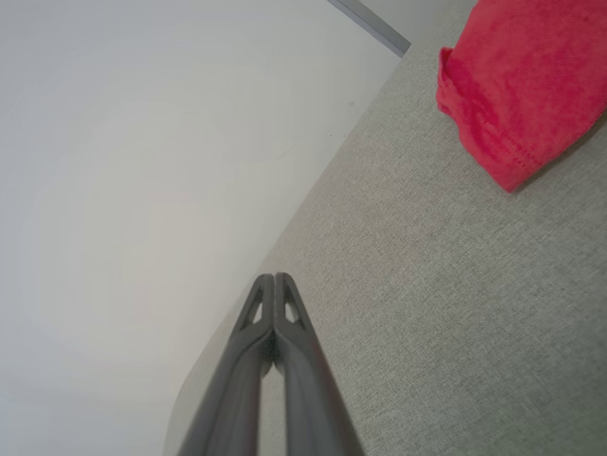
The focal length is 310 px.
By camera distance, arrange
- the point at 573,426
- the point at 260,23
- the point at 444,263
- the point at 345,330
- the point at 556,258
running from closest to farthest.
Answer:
the point at 573,426 < the point at 556,258 < the point at 444,263 < the point at 345,330 < the point at 260,23

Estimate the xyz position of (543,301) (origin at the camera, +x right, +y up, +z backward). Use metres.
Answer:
(0.105, -0.032, -0.142)

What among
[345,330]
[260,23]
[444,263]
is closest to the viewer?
[444,263]

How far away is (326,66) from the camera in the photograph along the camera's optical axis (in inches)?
21.86

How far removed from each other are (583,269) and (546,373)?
0.05m

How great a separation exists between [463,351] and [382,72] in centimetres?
54.5

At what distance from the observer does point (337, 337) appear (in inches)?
9.26

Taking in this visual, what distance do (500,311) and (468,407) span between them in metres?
0.05

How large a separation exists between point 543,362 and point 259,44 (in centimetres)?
54.6

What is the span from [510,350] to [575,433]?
3.7 cm

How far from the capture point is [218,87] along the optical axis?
50.7cm

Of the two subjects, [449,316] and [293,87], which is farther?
[293,87]

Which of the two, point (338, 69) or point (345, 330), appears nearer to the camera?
point (345, 330)

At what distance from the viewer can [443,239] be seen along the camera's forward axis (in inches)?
7.73

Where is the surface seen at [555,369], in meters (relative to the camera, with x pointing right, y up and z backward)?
(0.102, -0.057, -0.128)

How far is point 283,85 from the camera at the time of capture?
0.54 m

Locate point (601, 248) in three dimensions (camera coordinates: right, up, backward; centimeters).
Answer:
(12.1, -0.9, -13.4)

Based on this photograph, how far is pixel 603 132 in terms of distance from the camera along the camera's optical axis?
15.1 centimetres

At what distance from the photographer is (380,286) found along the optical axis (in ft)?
0.73

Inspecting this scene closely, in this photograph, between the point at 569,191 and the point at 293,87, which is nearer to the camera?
the point at 569,191

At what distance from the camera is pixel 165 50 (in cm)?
46.6

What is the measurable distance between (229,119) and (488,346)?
0.49 metres

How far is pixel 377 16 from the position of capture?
563 millimetres
